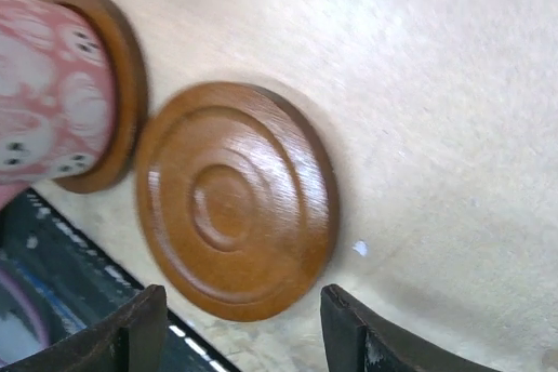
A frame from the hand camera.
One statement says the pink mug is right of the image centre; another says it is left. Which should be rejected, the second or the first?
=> the first
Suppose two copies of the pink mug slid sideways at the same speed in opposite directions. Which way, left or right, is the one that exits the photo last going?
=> right
